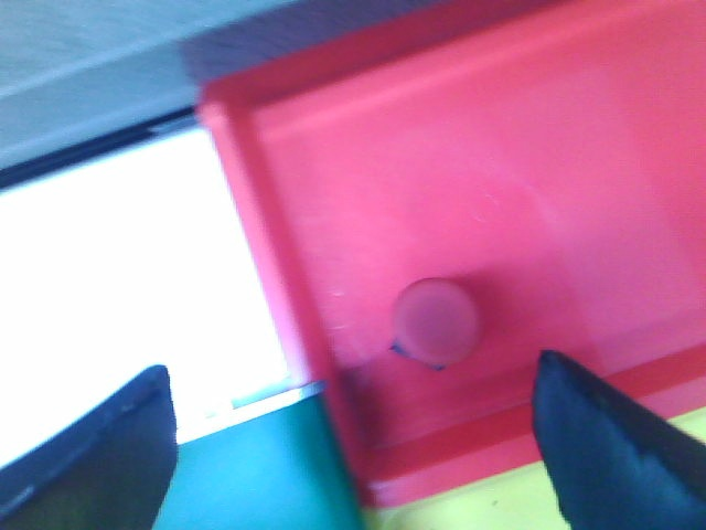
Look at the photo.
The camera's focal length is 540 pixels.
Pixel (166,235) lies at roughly 32 cm from the camera.
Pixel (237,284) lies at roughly 32 cm from the camera.
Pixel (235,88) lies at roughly 30 cm from the camera.
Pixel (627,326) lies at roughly 30 cm from the camera.
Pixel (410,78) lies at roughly 33 cm from the camera.
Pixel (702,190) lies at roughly 31 cm from the camera.
